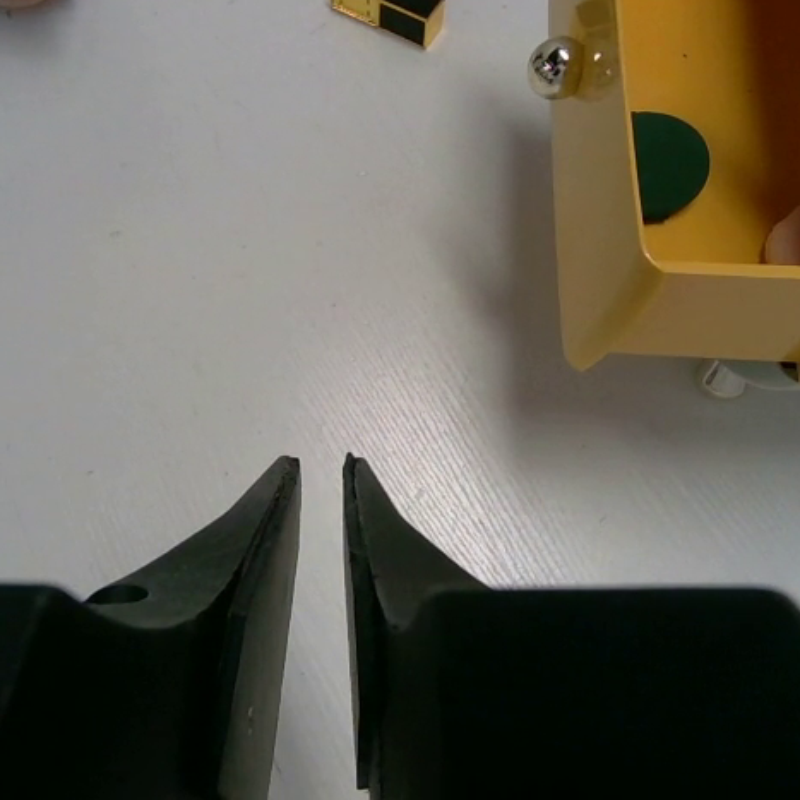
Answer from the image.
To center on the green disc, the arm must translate right.
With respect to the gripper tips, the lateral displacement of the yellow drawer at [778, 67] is 20.0 cm to the right.
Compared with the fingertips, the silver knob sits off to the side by 8.5 cm to the right.
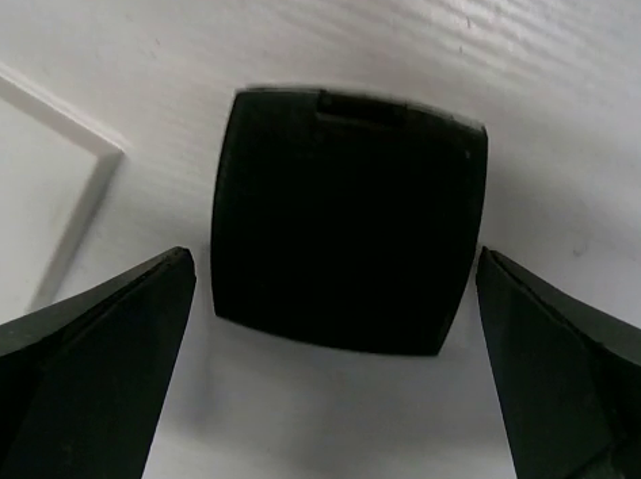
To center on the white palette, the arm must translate left.
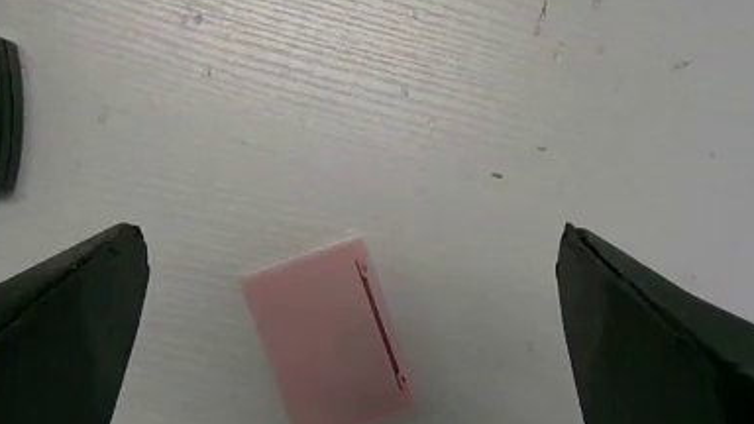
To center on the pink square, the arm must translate left.
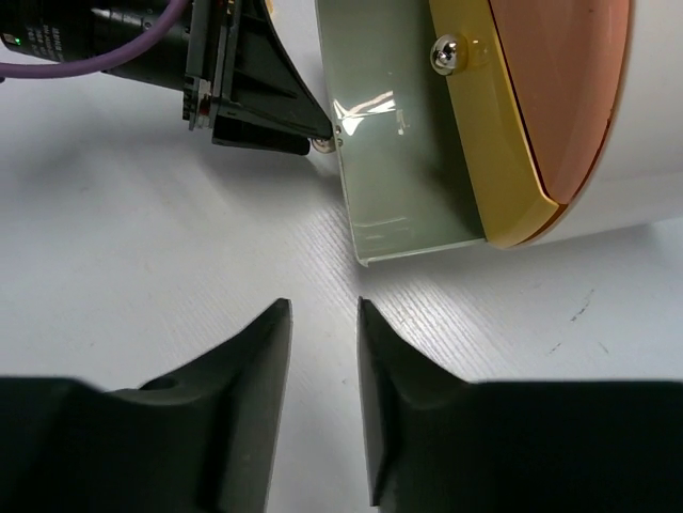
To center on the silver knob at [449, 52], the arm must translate right.
